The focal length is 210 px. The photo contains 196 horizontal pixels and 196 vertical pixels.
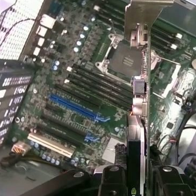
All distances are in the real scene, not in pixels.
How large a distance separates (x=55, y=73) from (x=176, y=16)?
229 mm

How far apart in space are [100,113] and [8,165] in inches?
6.62

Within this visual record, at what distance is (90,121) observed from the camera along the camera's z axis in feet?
1.30

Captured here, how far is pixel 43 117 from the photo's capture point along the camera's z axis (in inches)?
15.86

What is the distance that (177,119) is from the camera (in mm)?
378

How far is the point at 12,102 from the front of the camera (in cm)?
37.1

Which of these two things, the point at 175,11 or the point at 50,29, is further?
the point at 50,29

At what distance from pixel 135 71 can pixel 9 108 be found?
22.2cm

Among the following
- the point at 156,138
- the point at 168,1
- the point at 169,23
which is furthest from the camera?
the point at 156,138

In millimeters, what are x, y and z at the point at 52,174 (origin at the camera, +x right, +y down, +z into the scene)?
(-79, 137, 396)

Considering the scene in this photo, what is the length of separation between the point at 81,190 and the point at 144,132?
55 mm

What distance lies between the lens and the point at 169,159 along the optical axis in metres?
0.39

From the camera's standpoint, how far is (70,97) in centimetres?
39.5

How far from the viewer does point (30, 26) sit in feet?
1.12

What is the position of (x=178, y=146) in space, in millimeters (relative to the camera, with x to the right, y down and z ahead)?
(155, 93, 394)

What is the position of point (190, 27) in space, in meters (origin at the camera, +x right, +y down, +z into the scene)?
(0.147, -0.112, 0.315)

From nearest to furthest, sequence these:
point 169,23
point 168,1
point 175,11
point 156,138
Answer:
point 168,1
point 175,11
point 169,23
point 156,138

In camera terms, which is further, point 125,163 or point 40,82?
point 40,82

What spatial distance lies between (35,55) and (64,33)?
0.07 m

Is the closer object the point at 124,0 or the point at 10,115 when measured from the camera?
the point at 124,0

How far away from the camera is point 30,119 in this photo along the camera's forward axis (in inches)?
16.24

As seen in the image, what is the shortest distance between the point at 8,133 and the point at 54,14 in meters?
0.23

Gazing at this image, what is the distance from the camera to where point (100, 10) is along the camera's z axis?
363mm
